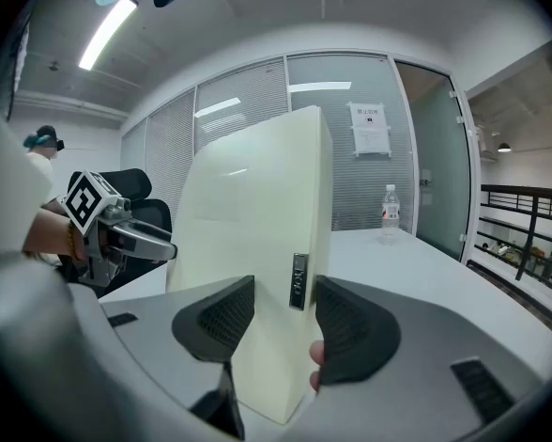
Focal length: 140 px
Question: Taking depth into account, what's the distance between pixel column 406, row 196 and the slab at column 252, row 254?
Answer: about 146.4 cm

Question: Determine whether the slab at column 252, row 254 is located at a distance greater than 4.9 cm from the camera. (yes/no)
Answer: yes

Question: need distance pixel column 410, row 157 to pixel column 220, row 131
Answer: about 183.9 cm

